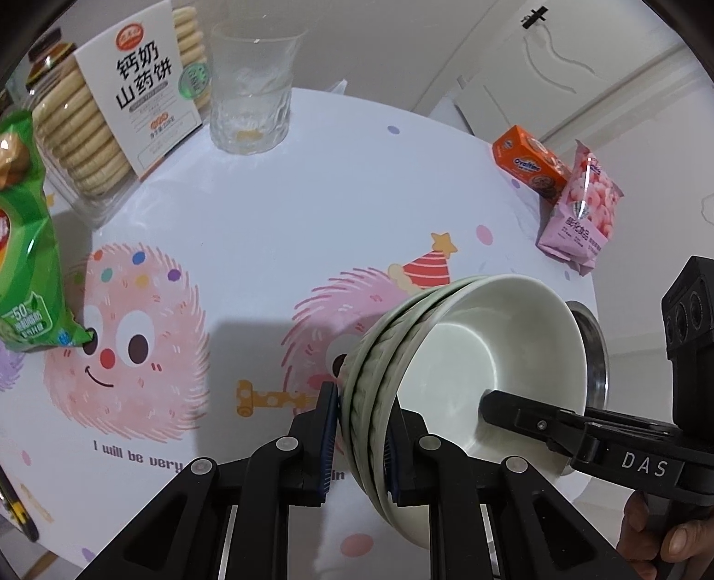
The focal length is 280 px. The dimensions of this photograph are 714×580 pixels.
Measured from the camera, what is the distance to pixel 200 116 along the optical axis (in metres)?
0.209

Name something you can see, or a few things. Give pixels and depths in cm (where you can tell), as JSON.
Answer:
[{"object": "clear glass", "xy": [249, 85]}, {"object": "biscuit box", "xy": [122, 99]}, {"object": "pink snack bag", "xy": [581, 214], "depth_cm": 27.3}, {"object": "green chip bag", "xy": [17, 250]}, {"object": "orange box", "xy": [529, 162], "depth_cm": 30.9}, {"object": "cartoon tablecloth", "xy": [265, 222], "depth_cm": 21.7}]

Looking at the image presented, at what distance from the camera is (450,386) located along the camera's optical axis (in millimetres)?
131

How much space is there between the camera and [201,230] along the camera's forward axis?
0.652ft

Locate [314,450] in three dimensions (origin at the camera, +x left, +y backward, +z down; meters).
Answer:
(0.013, -0.073, 0.046)

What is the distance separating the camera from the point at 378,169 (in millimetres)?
265

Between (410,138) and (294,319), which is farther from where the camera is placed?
(410,138)

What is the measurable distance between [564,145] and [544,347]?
1438 millimetres

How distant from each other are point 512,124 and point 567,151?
373mm

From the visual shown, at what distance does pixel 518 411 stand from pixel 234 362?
18.2cm

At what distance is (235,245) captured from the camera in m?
0.204

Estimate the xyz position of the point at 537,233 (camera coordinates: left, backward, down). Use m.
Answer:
(-0.246, -0.327, -0.082)

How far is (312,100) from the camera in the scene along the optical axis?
26.9 centimetres

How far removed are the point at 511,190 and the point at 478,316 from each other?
0.968 ft

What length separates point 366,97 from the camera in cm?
83.0

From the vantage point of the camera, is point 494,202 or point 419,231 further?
point 494,202

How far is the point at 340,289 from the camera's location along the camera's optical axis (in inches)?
8.70

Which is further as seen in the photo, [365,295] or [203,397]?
[365,295]
